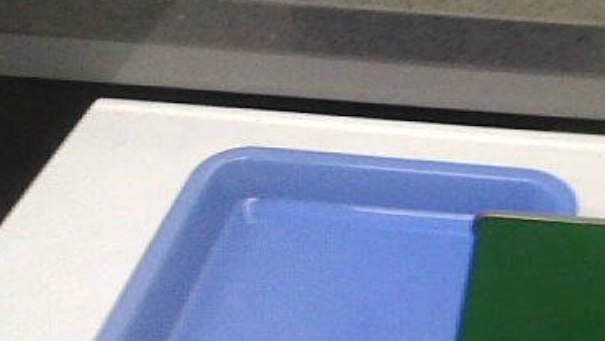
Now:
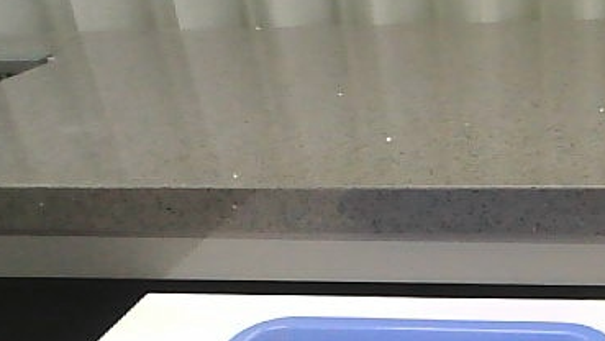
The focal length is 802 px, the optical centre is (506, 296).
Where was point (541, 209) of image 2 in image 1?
[508, 40]
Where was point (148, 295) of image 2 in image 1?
[95, 102]
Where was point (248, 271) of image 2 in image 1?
[199, 82]
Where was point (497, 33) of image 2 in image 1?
out of view
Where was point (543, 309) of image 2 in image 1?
[504, 141]
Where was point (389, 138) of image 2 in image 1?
out of view
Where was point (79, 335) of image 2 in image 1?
[25, 134]
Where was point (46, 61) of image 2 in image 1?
out of view
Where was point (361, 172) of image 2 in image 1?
out of view
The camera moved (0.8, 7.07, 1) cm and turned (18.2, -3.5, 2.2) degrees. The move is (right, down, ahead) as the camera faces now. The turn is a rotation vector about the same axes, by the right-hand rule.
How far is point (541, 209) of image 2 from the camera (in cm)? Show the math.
Same point in image 1: (508, 40)
Lens distortion: small
With the camera's turn undone = (508, 40) rotated by (-18.2, 3.5, -2.2) degrees = (552, 302)
Shift in y = 302 - 209 = 93 px
Pixels from centre = 302 - 296 = 6 px
Depth = (focal length · move down - pixels from centre · move ahead) / shift = (802 · 7.07 - 6 · 1) / 93 = (5670.14 - 6) / 93 = 5664.14 / 93 = 60.9 cm
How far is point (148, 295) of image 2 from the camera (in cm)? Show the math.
Same point in image 1: (95, 102)
Lens distortion: small
With the camera's turn undone = (95, 102) rotated by (-18.2, 3.5, -2.2) degrees = (161, 376)
Shift in y = 376 - 295 = 81 px
Pixels from centre = 376 - 296 = 80 px
Depth = (focal length · move down - pixels from centre · move ahead) / shift = (802 · 7.07 - 80 · 1) / 81 = (5670.14 - 80) / 81 = 5590.14 / 81 = 69.0 cm
